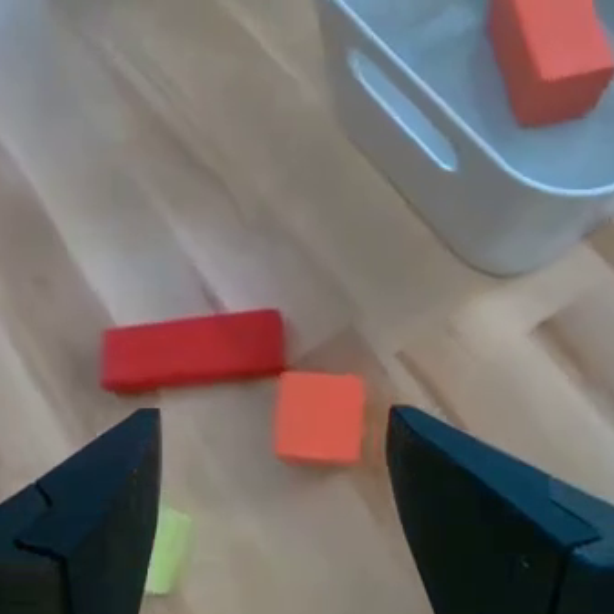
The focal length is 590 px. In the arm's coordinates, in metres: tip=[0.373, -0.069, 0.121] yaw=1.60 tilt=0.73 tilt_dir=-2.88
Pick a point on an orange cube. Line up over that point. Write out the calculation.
Orange cube: at (319, 418)
Where the gripper would land: (320, 490)
Gap right in the picture ~ 0.004 m
Gap up in the picture ~ 0.022 m
Picture right, in the arm's axes = (cos(yaw), sin(yaw)) = (cos(1.60), sin(1.60)) = (-0.029, 1.000)
Picture up, in the arm's axes = (-sin(yaw), cos(yaw)) = (-1.000, -0.029)
Move = gap right * picture right + gap up * picture up = 0.004 * (-0.029, 1.000) + 0.022 * (-1.000, -0.029) = (-0.022, 0.003) m
New position = tip + move = (0.373, -0.069) + (-0.022, 0.003) = (0.351, -0.066) m
Distance to move = sqrt((-0.022)**2 + 0.003**2) = 0.022 m
Lined up before moving (within 0.02 m)? 0.022 >= 0.02, so no
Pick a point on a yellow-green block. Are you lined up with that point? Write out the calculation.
Yellow-green block: at (168, 545)
Where the gripper would land: (320, 490)
Gap right in the picture ~ -0.058 m
Gap up in the picture ~ -0.020 m
Picture right, in the arm's axes = (cos(yaw), sin(yaw)) = (cos(1.60), sin(1.60)) = (-0.029, 1.000)
Picture up, in the arm's axes = (-sin(yaw), cos(yaw)) = (-1.000, -0.029)
Move = gap right * picture right + gap up * picture up = -0.058 * (-0.029, 1.000) + (-0.020) * (-1.000, -0.029) = (0.022, -0.057) m
New position = tip + move = (0.373, -0.069) + (0.022, -0.057) = (0.395, -0.126) m
Distance to move = sqrt(0.022**2 + (-0.057)**2) = 0.061 m
Lined up (within 0.02 m)? 0.061 >= 0.02, so no
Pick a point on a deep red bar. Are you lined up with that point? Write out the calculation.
Deep red bar: at (190, 350)
Where the gripper would land: (320, 490)
Gap right in the picture ~ -0.047 m
Gap up in the picture ~ 0.054 m
Picture right, in the arm's axes = (cos(yaw), sin(yaw)) = (cos(1.60), sin(1.60)) = (-0.029, 1.000)
Picture up, in the arm's axes = (-sin(yaw), cos(yaw)) = (-1.000, -0.029)
Move = gap right * picture right + gap up * picture up = -0.047 * (-0.029, 1.000) + 0.054 * (-1.000, -0.029) = (-0.053, -0.049) m
New position = tip + move = (0.373, -0.069) + (-0.053, -0.049) = (0.320, -0.118) m
Distance to move = sqrt((-0.053)**2 + (-0.049)**2) = 0.072 m
Lined up (within 0.02 m)? 0.072 >= 0.02, so no
